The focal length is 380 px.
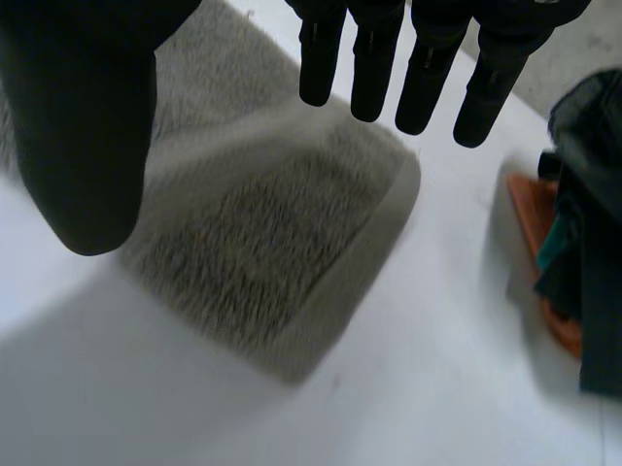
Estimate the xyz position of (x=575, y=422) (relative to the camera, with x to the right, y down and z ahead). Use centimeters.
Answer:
(13.9, 10.0, 19.7)

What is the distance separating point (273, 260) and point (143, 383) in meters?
0.07

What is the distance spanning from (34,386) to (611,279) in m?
0.23

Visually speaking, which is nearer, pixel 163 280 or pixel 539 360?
pixel 163 280

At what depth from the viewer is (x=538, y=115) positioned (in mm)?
577

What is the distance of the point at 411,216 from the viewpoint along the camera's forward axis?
238mm

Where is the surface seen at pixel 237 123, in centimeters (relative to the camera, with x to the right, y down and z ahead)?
(-3.9, -5.9, 21.4)

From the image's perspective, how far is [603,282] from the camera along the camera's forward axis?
0.571 feet

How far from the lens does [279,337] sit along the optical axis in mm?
150

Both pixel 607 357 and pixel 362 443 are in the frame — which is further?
pixel 607 357

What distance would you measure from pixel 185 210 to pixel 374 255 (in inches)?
3.82

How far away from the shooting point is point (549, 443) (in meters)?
0.18

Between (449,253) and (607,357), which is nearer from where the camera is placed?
(607,357)

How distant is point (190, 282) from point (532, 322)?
0.664ft

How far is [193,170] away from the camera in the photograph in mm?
179

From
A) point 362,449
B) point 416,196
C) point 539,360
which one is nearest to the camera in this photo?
point 362,449

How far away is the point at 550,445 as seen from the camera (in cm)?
18.0

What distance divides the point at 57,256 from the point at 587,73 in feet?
2.17

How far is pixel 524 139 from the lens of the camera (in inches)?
17.69

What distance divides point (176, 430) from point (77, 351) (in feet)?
0.13

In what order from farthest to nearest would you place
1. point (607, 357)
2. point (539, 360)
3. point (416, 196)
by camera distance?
point (416, 196), point (539, 360), point (607, 357)

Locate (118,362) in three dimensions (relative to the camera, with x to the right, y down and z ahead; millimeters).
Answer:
(-59, 42, 119)

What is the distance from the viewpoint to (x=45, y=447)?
10.1 centimetres
